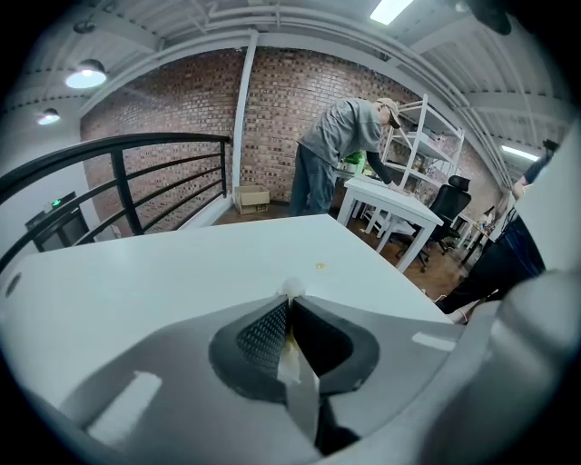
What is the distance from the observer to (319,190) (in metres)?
0.973

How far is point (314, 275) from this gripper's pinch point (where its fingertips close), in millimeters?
39

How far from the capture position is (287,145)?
1.732 metres

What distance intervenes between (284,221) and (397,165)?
209.1 cm

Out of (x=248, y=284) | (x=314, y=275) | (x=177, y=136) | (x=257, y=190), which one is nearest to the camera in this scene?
(x=248, y=284)

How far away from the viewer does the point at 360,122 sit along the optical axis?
0.710 m

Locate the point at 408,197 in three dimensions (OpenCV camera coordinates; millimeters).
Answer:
(900, -256, 846)

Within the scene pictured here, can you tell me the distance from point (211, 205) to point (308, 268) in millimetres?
1906

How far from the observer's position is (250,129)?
62.90 inches

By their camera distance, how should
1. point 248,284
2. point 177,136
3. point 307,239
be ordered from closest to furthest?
point 248,284 → point 307,239 → point 177,136

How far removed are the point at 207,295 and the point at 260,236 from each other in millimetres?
103

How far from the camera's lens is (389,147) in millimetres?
1670

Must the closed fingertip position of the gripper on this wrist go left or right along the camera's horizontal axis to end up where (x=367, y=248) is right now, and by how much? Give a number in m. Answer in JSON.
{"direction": "right", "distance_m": 0.115}

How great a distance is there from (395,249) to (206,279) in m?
2.148

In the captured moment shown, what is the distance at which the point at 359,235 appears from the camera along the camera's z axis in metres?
1.754

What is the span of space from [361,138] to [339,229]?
35.98 inches

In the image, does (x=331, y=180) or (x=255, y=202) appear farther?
(x=255, y=202)

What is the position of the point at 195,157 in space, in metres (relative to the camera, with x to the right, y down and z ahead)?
(-0.913, -0.710, 1.078)

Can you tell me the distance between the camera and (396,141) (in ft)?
5.180

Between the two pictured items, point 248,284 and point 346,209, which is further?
point 346,209

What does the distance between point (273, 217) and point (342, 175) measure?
1008 millimetres

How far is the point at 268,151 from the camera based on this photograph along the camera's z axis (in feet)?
5.799

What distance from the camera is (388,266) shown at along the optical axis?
0.171 m

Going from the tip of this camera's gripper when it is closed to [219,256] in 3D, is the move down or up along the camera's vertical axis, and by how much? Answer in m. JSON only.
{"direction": "up", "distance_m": 0.024}

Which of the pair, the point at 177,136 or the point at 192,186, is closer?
the point at 177,136

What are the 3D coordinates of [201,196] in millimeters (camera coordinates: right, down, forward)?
(-1527, -590, 2076)

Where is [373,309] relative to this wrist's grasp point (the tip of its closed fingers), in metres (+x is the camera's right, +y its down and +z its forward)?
(0.075, 0.025, 0.004)
